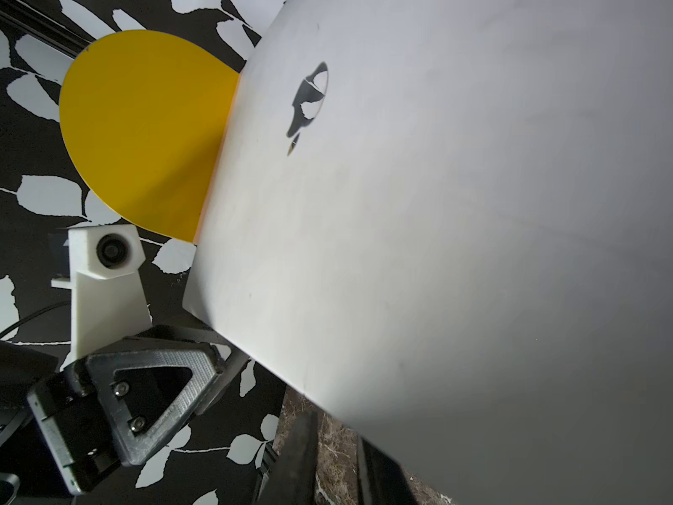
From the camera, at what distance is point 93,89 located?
26.0 cm

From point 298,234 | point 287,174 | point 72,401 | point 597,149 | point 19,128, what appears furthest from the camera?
point 19,128

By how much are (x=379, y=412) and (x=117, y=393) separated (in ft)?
0.529

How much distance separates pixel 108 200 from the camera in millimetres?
269

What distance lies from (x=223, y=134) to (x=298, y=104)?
0.748 feet

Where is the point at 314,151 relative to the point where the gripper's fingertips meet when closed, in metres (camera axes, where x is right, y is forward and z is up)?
(-0.008, 0.018, 0.090)

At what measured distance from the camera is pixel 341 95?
0.350 feet

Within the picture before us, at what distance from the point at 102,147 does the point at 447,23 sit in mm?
316

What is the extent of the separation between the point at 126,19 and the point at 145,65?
0.274 metres

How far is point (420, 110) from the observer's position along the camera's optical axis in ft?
0.233

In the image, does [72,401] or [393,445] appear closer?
[393,445]

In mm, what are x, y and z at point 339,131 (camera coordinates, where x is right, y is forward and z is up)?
(1, 101, 40)

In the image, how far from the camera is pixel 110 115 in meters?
0.268

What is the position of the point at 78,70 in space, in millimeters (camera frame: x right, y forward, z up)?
(-233, 254, 153)

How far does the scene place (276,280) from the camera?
0.108 meters

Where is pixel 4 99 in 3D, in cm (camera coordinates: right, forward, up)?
(-56.1, 47.5, 24.1)

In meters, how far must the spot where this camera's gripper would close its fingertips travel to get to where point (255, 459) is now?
0.876

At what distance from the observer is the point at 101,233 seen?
0.549 feet

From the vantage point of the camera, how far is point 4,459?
174mm

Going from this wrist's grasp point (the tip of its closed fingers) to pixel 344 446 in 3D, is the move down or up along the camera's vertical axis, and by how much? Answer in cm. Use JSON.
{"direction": "down", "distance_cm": 33.0}

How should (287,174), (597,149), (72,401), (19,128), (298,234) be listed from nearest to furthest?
(597,149) < (298,234) < (287,174) < (72,401) < (19,128)

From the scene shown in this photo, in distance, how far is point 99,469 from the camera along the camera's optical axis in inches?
5.91

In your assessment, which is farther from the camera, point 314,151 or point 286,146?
point 286,146

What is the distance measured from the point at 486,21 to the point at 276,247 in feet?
0.295

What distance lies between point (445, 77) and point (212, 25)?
0.492 m

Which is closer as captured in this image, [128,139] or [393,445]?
[393,445]

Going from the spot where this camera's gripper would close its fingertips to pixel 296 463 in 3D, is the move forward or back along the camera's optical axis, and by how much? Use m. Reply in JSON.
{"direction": "back", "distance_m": 0.030}
